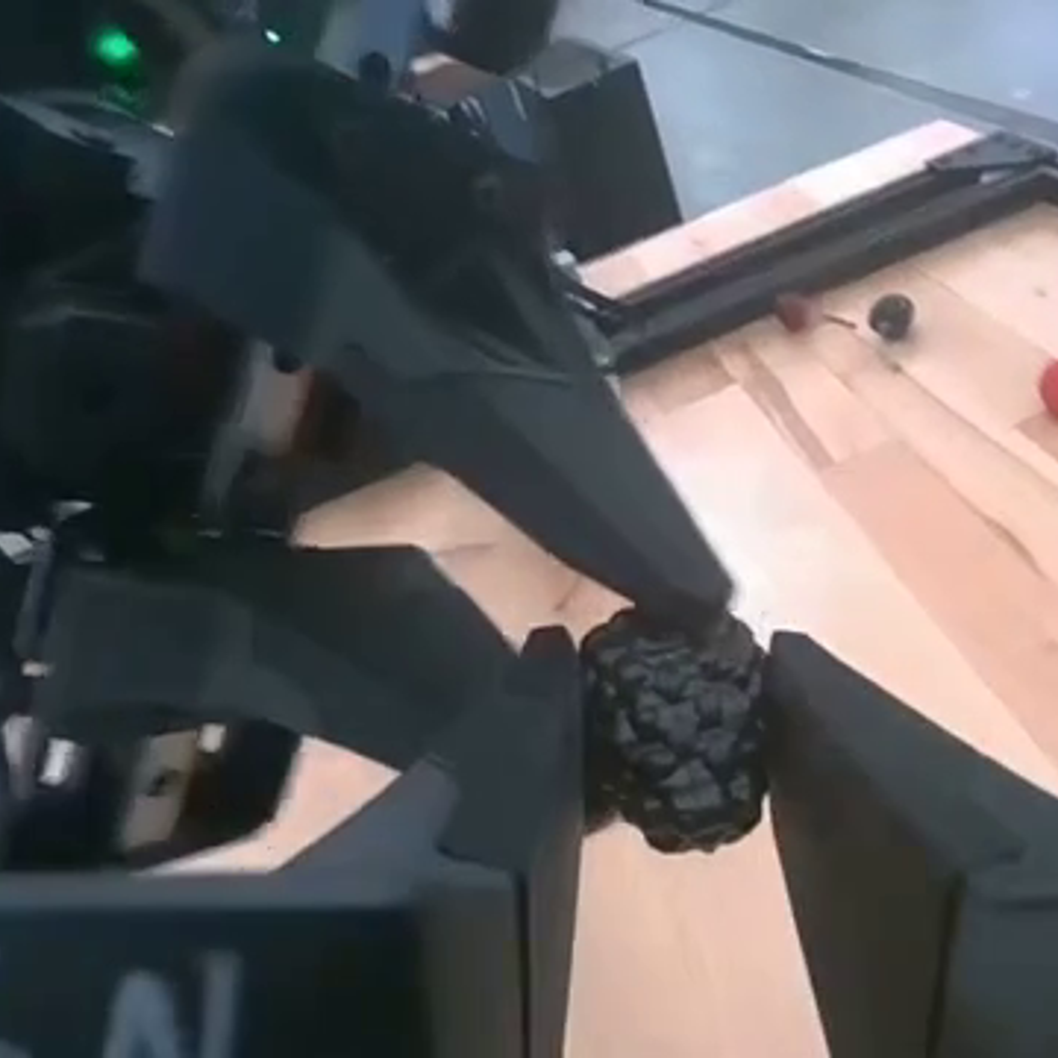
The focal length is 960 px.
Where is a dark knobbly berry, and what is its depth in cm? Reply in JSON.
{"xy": [674, 730], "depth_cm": 9.7}
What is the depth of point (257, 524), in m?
0.148
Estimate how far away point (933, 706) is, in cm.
35.7
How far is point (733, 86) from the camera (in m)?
3.558
